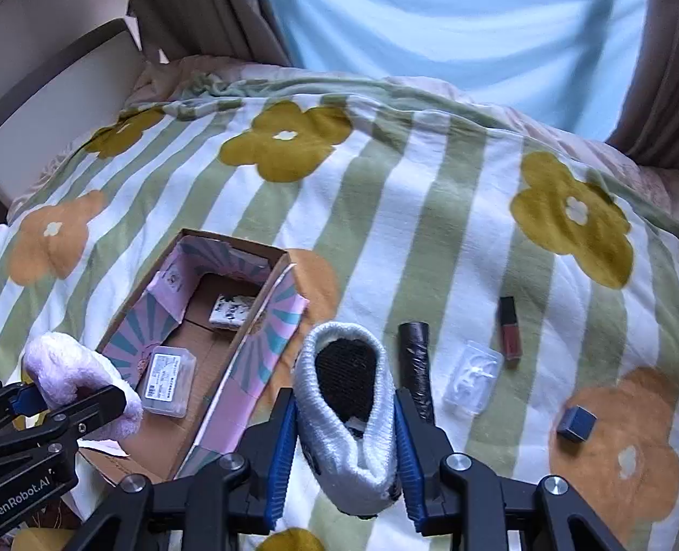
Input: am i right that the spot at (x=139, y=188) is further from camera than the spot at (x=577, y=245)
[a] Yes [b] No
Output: [a] Yes
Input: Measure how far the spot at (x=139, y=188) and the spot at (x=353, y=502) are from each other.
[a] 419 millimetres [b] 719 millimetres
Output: [b] 719 millimetres
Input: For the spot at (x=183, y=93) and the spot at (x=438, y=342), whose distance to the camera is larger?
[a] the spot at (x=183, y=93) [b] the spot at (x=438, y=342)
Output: [a] the spot at (x=183, y=93)
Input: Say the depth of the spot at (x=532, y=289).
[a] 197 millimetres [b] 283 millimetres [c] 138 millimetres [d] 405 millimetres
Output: [d] 405 millimetres
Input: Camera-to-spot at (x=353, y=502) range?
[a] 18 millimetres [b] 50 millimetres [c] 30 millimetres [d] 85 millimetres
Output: [d] 85 millimetres
